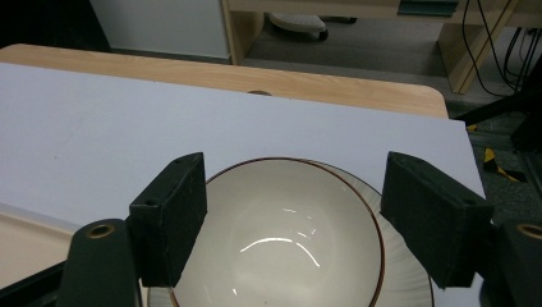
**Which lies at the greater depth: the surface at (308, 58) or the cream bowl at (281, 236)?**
The surface at (308, 58).

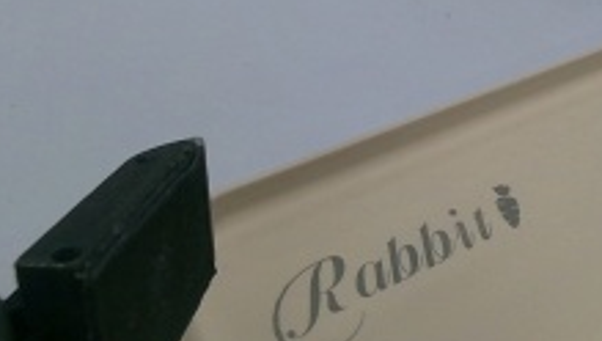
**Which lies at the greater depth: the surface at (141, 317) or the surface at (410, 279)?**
The surface at (410, 279).

